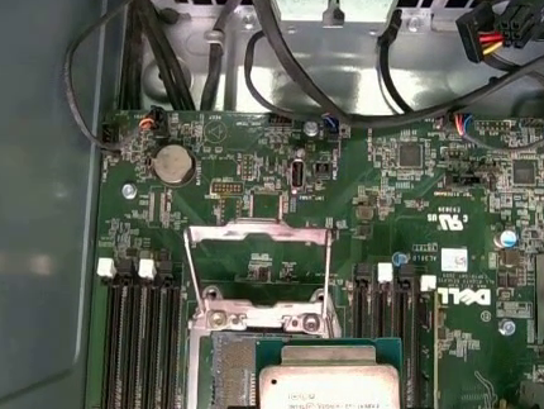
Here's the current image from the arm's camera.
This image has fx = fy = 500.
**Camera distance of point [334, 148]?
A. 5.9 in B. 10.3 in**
B

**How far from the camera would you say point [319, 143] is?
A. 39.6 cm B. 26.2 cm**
B

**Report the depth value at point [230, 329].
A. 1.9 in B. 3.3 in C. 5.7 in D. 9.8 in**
D

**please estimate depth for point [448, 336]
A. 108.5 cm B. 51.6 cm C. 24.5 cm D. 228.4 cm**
C

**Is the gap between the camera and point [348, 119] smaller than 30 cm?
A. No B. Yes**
B

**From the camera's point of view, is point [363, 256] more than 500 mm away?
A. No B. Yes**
A

